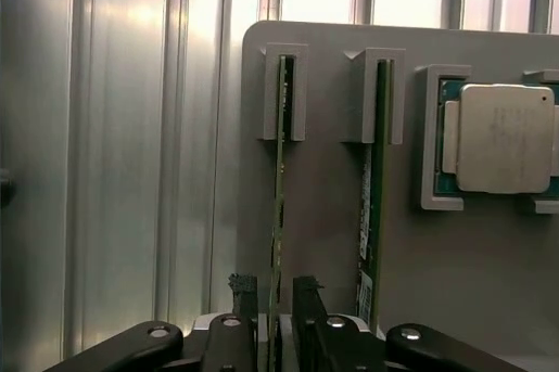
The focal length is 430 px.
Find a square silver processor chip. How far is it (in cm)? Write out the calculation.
Pixel: (505, 118)
Edges: (502, 193), (507, 85)
Size in pixels = √((507 − 502)² + (193 − 85)²) = 108 px
Actual size ≈ 4.3 cm
Depth = focal length × actual size / size in pixels = 430 × 4.3 / 108 = 17.1 cm
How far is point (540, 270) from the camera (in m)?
0.18
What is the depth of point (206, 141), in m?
0.19
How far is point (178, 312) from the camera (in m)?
0.19
